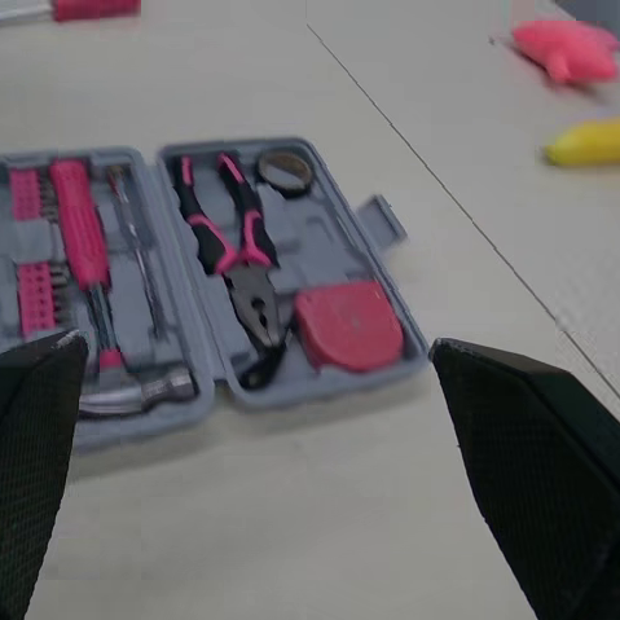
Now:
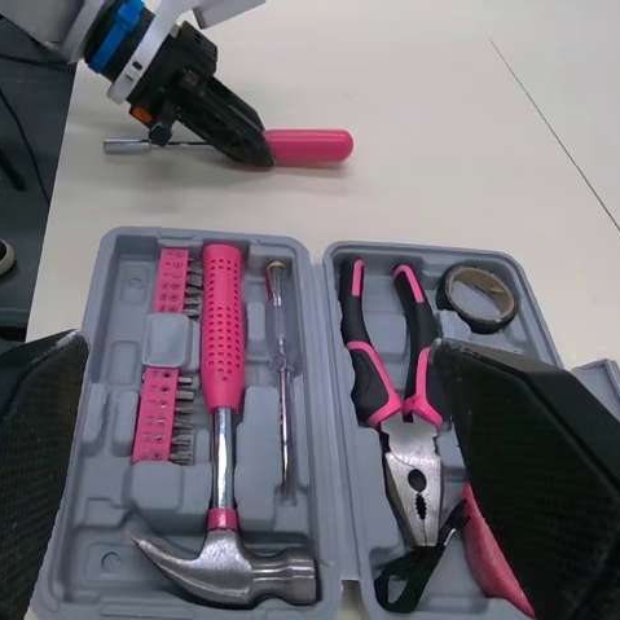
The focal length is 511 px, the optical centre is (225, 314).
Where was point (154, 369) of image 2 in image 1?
[26, 266]
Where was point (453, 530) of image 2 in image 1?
[290, 333]
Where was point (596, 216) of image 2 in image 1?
[367, 107]
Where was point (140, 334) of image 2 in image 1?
[6, 242]
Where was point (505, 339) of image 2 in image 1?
[309, 200]
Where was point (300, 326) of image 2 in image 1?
[146, 213]
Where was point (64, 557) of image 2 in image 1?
out of view
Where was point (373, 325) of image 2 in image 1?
[206, 204]
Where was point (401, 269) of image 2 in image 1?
[222, 160]
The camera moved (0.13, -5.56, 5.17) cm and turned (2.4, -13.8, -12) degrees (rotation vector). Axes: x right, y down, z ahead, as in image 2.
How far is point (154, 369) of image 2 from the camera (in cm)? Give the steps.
In image 1: (26, 266)
Lens distortion: small
With the camera's turn undone = (26, 266) rotated by (-2.4, 13.8, 12) degrees = (169, 264)
Disparity in y = 264 - 369 = -105 px
Pixels from centre = 264 - 314 = -50 px
Depth = (focal length × move down - pixels from centre × move ahead) / disparity = (511 × (-5.56) - (-50) × 5.17) / (-105) = (-2841.16 - (-258.5)) / (-105) = -2582.66 / (-105) = 24.6 cm
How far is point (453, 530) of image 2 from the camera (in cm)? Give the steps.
In image 1: (290, 333)
Lens distortion: small
With the camera's turn undone = (290, 333) rotated by (-2.4, 13.8, 12) degrees = (413, 384)
Disparity in y = 384 - 530 = -146 px
Pixels from centre = 384 - 314 = 70 px
Depth = (focal length × move down - pixels from centre × move ahead) / disparity = (511 × (-5.56) - 70 × 5.17) / (-146) = (-2841.16 - 361.9) / (-146) = -3203.06 / (-146) = 21.9 cm
